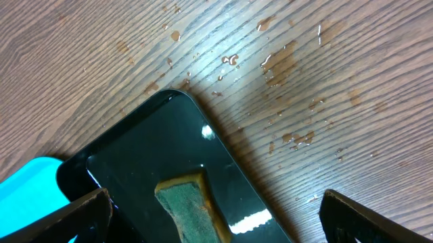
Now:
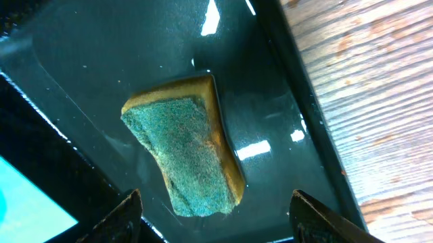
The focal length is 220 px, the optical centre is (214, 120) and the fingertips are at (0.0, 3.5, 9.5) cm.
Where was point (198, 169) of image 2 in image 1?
[198, 224]
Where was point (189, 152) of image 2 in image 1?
[192, 213]
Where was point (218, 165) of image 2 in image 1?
[210, 221]
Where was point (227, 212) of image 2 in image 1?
out of view
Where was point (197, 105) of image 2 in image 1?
[194, 187]
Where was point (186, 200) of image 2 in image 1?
out of view
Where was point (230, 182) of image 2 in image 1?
[219, 232]
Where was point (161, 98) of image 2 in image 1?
[175, 183]
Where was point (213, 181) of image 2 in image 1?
[208, 232]
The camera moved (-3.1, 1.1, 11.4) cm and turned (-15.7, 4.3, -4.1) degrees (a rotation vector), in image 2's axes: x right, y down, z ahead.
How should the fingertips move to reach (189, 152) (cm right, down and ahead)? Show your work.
Same point in image 1: (192, 213)
Lens distortion: small
With the camera's turn undone = (192, 213) rotated by (15.7, -4.3, 4.1) degrees = (173, 146)
Parallax in x = 173 - 189 = -16 px
Pixels from centre = 173 - 214 = -41 px
Depth = (focal length · move right - pixels from centre · move ahead) / parallax = (220 · (-3.1) - (-41) · 11.4) / (-16) = (-682 - (-467.4)) / (-16) = -214.6 / (-16) = 13.4 cm
Right of the camera = (x - centre x) · depth / focal length = (189 - 214) · 13.4 / 220 = -1.5 cm
Down from the camera = (y - centre y) · depth / focal length = (152 - 120) · 13.4 / 220 = 1.9 cm
Offset = (right, down, depth) - fingertips = (-1.5, 1.9, 13.4) - (0.0, 3.5, 9.5) = (-1.5, -1.6, 3.9) cm
Between the fingers? no
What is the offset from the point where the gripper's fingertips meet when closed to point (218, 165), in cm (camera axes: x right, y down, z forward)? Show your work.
Same point in image 1: (210, 221)
Lens distortion: small
With the camera's turn undone = (210, 221) rotated by (15.7, -4.3, 4.1) degrees = (190, 154)
Parallax in x = 190 - 218 = -28 px
Pixels from centre = 190 - 214 = -24 px
Depth = (focal length · move right - pixels from centre · move ahead) / parallax = (220 · (-3.1) - (-24) · 11.4) / (-28) = (-682 - (-273.6)) / (-28) = -408.4 / (-28) = 14.6 cm
Right of the camera = (x - centre x) · depth / focal length = (218 - 214) · 14.6 / 220 = 0.3 cm
Down from the camera = (y - centre y) · depth / focal length = (165 - 120) · 14.6 / 220 = 3.0 cm
Offset = (right, down, depth) - fingertips = (0.3, 3.0, 14.6) - (0.0, 3.5, 9.5) = (0.3, -0.5, 5.1) cm
Between the fingers? no
